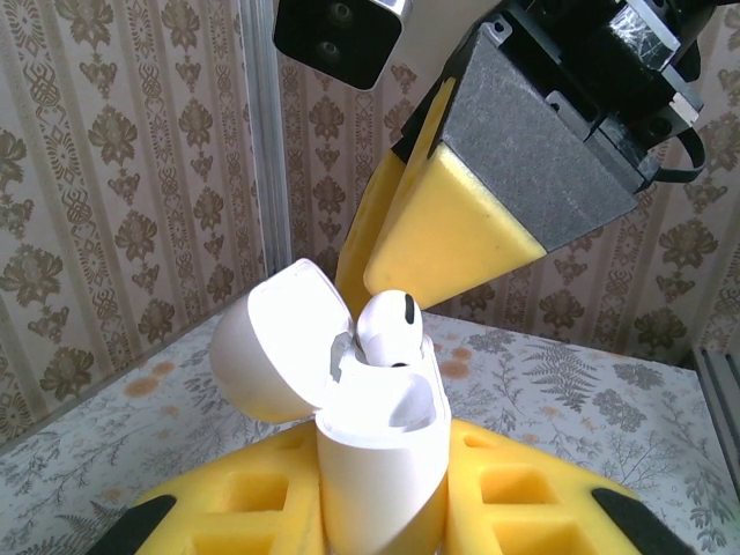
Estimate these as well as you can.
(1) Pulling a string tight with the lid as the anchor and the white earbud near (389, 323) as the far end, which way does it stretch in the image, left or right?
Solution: right
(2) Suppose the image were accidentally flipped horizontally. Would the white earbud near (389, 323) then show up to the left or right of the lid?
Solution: left
